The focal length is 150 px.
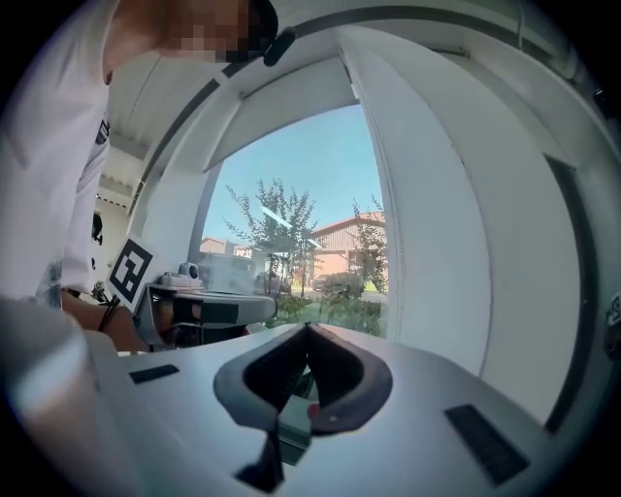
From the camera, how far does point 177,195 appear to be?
1.599 ft

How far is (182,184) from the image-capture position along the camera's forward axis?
507 mm

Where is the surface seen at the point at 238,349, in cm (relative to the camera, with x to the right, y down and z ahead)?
(-3.7, 5.1, 6.3)

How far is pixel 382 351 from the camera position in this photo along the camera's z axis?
6.3 centimetres

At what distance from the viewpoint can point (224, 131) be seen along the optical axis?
0.645 metres

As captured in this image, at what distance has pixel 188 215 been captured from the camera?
1.772ft

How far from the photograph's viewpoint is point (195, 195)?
22.15 inches

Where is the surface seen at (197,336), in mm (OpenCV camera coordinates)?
(-131, 100, 131)

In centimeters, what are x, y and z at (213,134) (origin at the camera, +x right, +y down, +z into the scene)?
(-54.5, -65.9, 61.4)

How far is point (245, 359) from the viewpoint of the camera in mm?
57

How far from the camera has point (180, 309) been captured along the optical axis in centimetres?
10.8

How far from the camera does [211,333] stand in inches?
5.54
